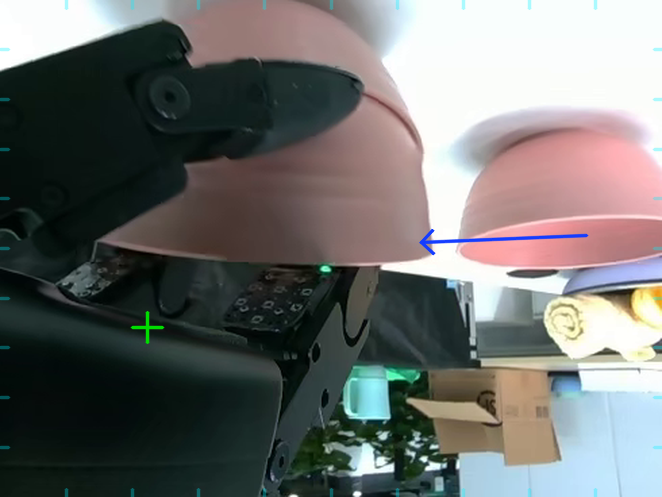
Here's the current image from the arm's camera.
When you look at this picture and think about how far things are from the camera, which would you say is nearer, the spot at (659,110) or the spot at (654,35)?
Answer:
the spot at (654,35)
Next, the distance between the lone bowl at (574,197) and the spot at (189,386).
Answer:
8.8 inches
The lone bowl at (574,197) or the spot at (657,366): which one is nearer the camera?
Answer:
the lone bowl at (574,197)
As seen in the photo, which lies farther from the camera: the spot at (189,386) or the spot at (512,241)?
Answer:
the spot at (512,241)
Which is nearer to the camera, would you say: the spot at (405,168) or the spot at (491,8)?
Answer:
the spot at (405,168)
